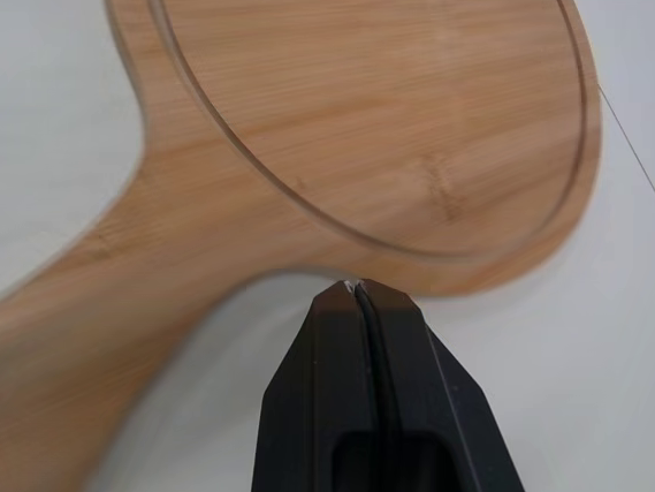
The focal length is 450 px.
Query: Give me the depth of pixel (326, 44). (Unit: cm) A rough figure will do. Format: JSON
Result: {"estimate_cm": 13}
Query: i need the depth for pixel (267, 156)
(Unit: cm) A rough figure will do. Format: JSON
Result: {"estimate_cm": 11}
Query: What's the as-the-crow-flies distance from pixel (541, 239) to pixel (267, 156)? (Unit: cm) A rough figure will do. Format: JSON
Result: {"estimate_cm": 9}
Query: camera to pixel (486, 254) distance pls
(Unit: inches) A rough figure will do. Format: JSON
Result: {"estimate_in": 5}
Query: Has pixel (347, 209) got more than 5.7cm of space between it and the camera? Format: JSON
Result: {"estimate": true}
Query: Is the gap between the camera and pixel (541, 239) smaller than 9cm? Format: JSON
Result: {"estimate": false}
